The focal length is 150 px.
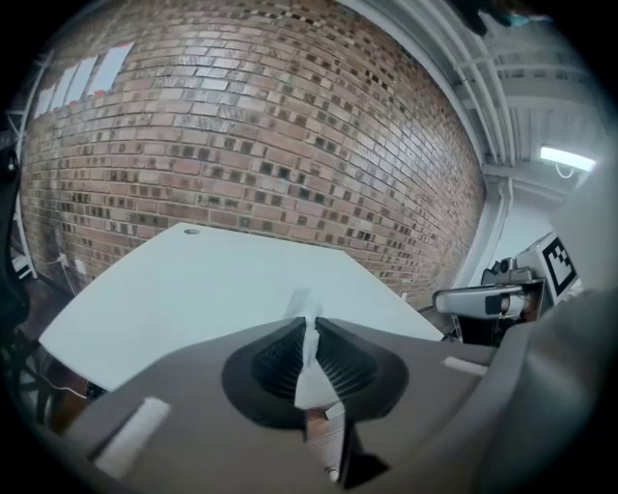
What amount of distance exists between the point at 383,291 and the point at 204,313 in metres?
0.498

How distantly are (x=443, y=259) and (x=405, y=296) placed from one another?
2.553ft

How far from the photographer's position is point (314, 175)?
24.19 inches

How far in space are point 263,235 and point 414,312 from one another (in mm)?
648

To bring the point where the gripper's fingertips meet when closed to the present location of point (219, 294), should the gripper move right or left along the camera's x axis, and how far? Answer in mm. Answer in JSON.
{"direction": "left", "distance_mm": 181}

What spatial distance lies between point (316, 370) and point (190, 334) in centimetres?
18.8

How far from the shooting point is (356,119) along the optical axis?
56.4cm

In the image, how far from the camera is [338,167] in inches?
24.96

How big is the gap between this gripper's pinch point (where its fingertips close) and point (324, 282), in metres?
0.315

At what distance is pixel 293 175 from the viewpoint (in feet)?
1.922

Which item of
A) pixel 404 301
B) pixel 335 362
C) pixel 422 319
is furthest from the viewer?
pixel 404 301

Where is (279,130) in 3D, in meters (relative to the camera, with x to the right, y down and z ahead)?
(-0.120, -0.476, 0.496)

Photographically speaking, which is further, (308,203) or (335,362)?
(308,203)

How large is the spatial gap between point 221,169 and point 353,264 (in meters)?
0.683

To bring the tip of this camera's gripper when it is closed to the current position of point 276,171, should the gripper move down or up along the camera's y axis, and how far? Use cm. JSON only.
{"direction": "up", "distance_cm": 36.9}

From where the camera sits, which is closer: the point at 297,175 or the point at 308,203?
the point at 297,175

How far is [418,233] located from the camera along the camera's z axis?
3.394ft

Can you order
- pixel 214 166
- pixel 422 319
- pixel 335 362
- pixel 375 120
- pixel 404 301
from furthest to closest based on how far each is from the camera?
pixel 375 120
pixel 214 166
pixel 404 301
pixel 422 319
pixel 335 362

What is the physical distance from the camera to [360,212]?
769 millimetres

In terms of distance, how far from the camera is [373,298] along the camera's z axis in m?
0.396

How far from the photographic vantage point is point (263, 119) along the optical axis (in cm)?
45.7

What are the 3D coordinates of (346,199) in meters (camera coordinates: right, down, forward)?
(0.190, -0.244, 0.709)

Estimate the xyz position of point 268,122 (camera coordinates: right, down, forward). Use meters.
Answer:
(-0.161, -0.504, 0.469)

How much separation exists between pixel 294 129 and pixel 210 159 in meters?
0.362

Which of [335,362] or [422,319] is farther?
[422,319]

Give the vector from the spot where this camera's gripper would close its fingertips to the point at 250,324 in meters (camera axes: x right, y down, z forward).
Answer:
(-0.104, 0.075, 0.105)

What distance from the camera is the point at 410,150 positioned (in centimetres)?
73.1
